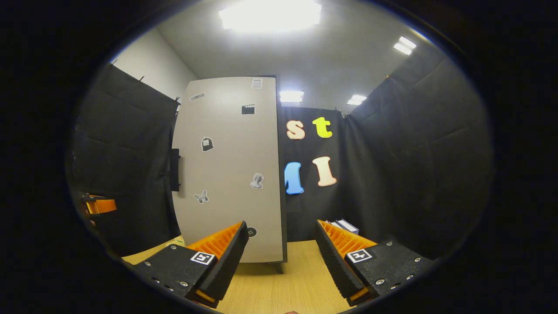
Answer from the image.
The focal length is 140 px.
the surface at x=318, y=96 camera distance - 110.5 in
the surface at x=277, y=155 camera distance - 16.8 in
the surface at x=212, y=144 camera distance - 14.9 in
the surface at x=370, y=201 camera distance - 31.9 in
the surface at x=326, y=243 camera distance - 3.6 in
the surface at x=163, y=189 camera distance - 31.9 in
